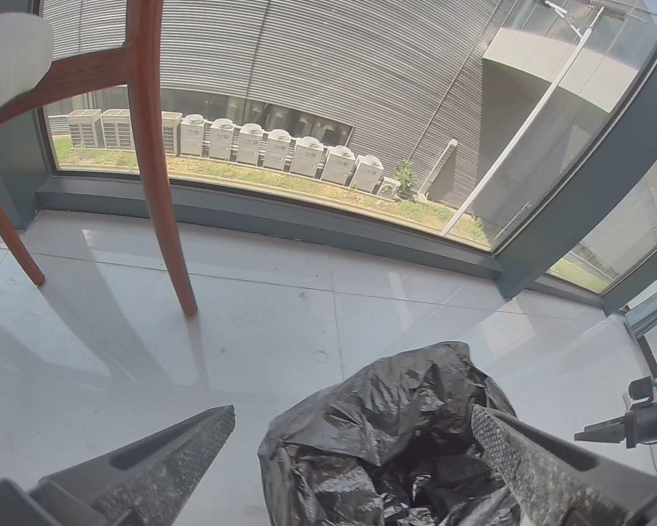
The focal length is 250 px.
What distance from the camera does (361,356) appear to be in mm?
470

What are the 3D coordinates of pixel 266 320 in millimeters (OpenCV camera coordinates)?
(-116, 106, 459)

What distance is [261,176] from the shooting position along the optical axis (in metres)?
0.579

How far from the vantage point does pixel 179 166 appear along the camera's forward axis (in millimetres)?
532

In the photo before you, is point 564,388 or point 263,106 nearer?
point 263,106

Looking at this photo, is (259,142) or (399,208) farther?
(399,208)

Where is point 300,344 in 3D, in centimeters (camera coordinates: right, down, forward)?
(-5.2, 14.9, 44.8)

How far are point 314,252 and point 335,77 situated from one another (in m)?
0.387

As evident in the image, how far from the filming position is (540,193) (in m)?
0.647

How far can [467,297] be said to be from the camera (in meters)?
0.711

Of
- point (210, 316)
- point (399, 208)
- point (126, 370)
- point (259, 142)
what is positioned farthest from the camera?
point (399, 208)

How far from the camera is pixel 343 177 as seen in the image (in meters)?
0.602

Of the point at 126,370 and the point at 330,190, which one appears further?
the point at 330,190

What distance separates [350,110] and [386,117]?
8.0 cm

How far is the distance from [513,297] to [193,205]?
1035 mm

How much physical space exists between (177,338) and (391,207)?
587 millimetres

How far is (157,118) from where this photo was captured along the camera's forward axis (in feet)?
0.598

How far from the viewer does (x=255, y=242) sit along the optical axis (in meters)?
0.576

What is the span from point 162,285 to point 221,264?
124mm

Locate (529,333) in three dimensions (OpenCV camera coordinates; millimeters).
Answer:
(704, 234, 704)

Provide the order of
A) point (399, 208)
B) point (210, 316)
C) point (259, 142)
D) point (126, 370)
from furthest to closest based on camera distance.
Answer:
point (399, 208)
point (259, 142)
point (210, 316)
point (126, 370)

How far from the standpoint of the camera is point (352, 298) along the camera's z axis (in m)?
0.561

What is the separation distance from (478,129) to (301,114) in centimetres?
41.4
